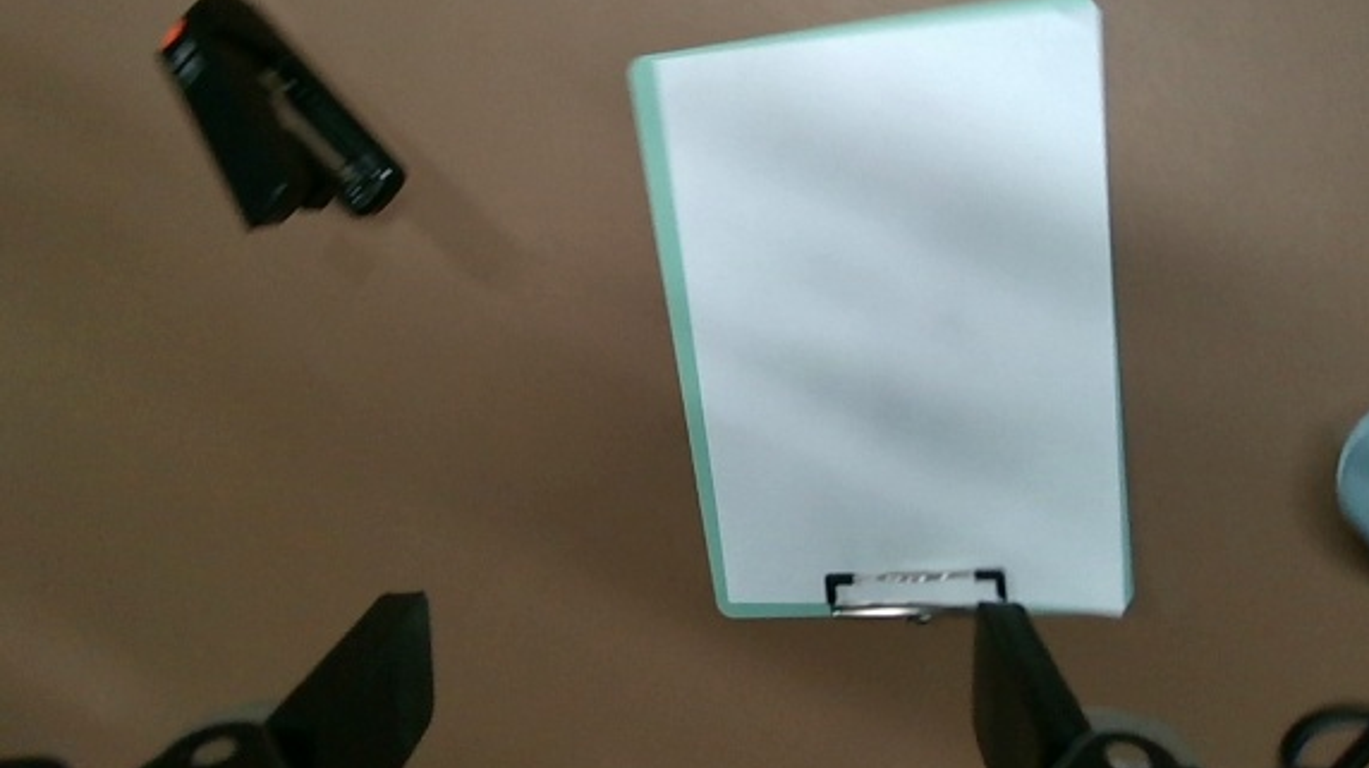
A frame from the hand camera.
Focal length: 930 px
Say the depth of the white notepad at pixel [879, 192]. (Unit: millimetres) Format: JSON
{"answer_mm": 454}
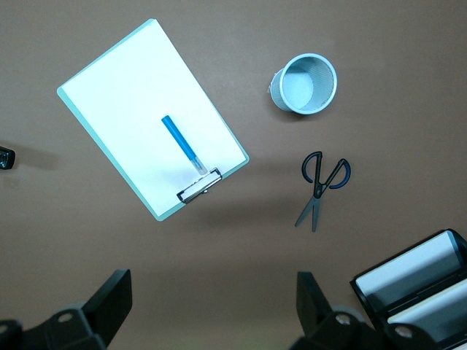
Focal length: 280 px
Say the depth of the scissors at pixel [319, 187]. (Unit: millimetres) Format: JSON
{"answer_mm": 561}
